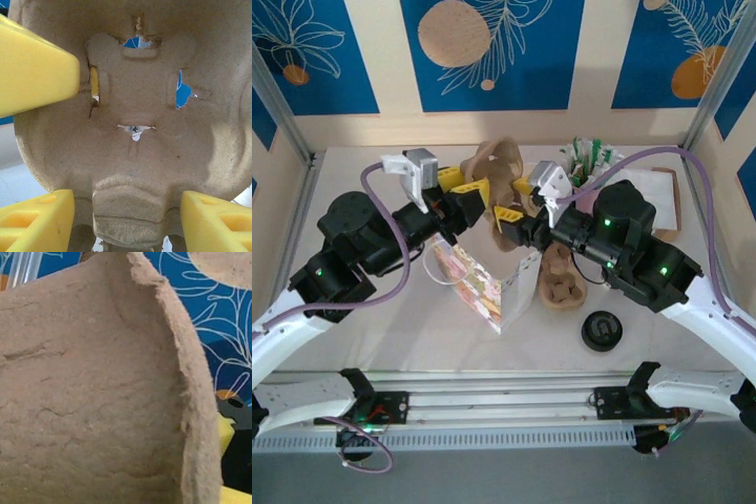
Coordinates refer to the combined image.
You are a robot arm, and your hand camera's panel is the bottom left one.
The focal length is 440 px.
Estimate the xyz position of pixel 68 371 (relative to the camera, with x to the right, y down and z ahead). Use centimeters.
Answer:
(-1.0, -0.1, 7.5)

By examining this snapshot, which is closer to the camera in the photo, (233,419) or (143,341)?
(143,341)

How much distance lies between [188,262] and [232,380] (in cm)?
20.3

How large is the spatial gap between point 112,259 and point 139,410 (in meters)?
0.034

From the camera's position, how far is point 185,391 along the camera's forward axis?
64 millimetres

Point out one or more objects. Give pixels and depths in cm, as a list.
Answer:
- brown pulp cup carrier [73, 433]: 6.7 cm

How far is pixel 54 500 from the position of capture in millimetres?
66

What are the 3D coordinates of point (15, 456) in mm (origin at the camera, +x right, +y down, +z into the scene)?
(-17, 12, 67)

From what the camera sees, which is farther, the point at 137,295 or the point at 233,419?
the point at 233,419

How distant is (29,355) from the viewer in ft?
0.265

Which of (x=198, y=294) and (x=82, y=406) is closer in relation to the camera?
(x=82, y=406)

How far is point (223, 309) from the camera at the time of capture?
2.369 ft

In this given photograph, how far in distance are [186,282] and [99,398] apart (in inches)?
27.50

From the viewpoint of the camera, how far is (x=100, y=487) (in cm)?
6.6

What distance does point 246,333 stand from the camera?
71.3cm

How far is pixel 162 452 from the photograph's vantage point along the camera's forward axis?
2.54 inches

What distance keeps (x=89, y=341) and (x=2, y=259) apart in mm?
814

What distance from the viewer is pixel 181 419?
6.4 cm
